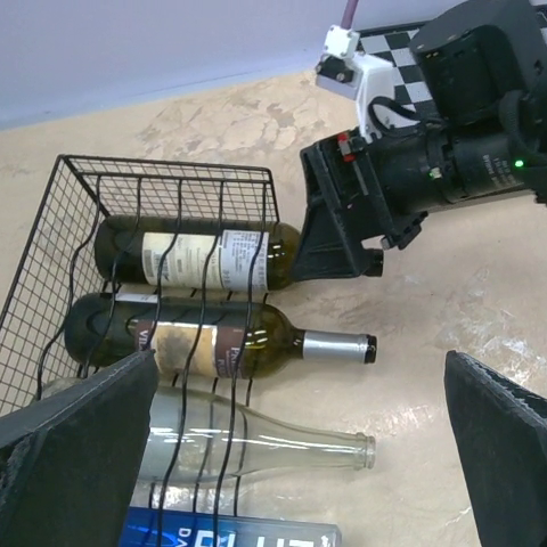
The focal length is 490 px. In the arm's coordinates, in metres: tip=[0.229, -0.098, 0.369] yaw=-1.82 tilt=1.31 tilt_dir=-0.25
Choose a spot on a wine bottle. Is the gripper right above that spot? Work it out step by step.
Wine bottle: pixel (132, 239)
Where the gripper would land: (317, 473)
Offset right in the picture ≈ -0.186 m
Offset up in the picture ≈ 0.212 m
Picture right, in the arm's axes = (cos(yaw), sin(yaw)) = (cos(-1.82), sin(-1.82)) = (-0.247, -0.969)
Picture up, in the arm's axes = (-sin(yaw), cos(yaw)) = (0.969, -0.247)
Move = offset right × picture right + offset up × picture up = -0.186 × (-0.247, -0.969) + 0.212 × (0.969, -0.247) = (0.251, 0.128) m
Target = tip + move = (0.229, -0.098) + (0.251, 0.128) = (0.480, 0.030) m
Distance to move = √(0.251² + 0.128²) = 0.282 m
Lined up (within 0.02 m)? 0.282 ≥ 0.02, so no
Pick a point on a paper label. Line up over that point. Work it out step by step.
Paper label: pixel (229, 253)
Where the gripper would land: (317, 473)
Offset right in the picture ≈ -0.086 m
Offset up in the picture ≈ 0.194 m
Picture right, in the arm's axes = (cos(yaw), sin(yaw)) = (cos(-1.82), sin(-1.82)) = (-0.247, -0.969)
Picture up, in the arm's axes = (-sin(yaw), cos(yaw)) = (0.969, -0.247)
Move = offset right × picture right + offset up × picture up = -0.086 × (-0.247, -0.969) + 0.194 × (0.969, -0.247) = (0.209, 0.035) m
Target = tip + move = (0.229, -0.098) + (0.209, 0.035) = (0.438, -0.063) m
Distance to move = √(0.209² + 0.035²) = 0.212 m
Lined up before the move (within 0.02 m)? 0.212 ≥ 0.02, so no
